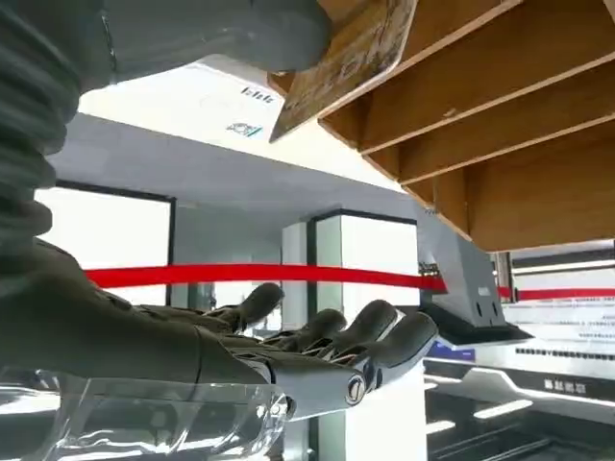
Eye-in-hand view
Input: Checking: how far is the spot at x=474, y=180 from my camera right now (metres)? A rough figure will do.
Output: 0.23
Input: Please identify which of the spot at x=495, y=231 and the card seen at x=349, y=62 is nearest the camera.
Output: card seen at x=349, y=62
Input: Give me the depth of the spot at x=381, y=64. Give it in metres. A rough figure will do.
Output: 0.09
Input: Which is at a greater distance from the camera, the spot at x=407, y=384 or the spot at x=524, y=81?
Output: spot at x=407, y=384
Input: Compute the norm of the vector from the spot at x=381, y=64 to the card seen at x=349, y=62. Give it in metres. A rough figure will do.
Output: 0.02
